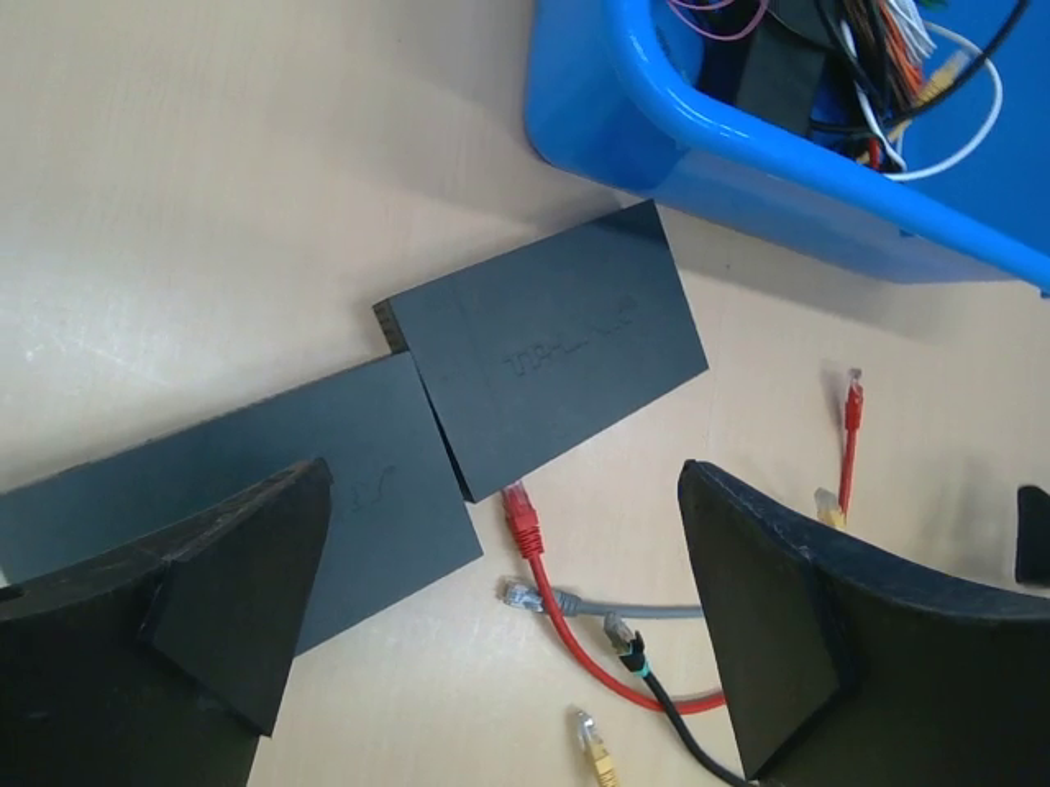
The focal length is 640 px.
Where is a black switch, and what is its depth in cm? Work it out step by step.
Location: (550, 351)
Opposite edges: (517, 250), (590, 436)
Span in the image = sqrt((590 - 517)^2 + (436 - 250)^2) = 200 px
Physical span ≈ 9.7 cm
Depth = focal length * physical span / span in the image = 640 * 9.7 / 200 = 31.0 cm
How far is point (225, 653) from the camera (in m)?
0.098
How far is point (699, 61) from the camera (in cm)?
37.4
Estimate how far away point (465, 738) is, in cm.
31.2
